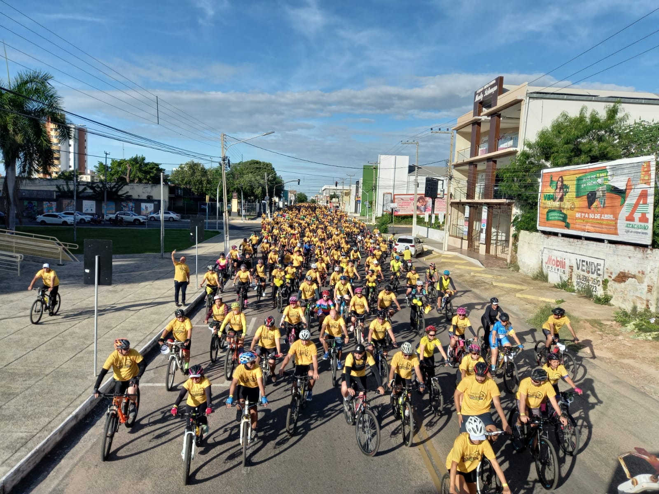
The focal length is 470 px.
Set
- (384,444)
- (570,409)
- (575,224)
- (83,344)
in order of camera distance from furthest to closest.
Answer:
(575,224), (83,344), (570,409), (384,444)

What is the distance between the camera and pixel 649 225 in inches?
643

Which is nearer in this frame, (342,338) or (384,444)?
(384,444)

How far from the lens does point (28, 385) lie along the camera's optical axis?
8.95 meters

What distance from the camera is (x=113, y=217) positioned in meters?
57.3

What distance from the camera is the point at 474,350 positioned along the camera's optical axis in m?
7.66

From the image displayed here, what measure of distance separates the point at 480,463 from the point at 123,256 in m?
27.4

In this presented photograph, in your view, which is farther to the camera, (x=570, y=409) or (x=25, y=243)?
(x=25, y=243)

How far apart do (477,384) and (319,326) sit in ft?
24.9

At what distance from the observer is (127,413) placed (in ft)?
24.5

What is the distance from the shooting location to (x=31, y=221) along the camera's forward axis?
53.5 m

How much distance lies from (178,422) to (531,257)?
22029 millimetres

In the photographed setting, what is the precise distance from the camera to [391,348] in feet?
36.7

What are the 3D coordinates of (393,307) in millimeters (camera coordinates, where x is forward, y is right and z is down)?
(13125, 1799, 1695)

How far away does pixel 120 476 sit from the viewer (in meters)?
6.29

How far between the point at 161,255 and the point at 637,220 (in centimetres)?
2431

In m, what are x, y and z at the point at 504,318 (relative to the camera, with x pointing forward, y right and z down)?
(10.05, 3.77, 1.55)

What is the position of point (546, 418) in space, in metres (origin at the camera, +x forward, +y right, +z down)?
(6.88, 3.19, 2.53)

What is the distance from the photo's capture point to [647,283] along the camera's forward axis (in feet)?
52.4

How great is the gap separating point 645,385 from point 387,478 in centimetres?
766

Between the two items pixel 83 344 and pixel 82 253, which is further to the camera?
pixel 82 253

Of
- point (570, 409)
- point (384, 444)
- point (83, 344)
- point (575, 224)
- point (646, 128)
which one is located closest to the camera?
point (384, 444)

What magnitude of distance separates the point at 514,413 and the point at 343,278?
24.9 feet
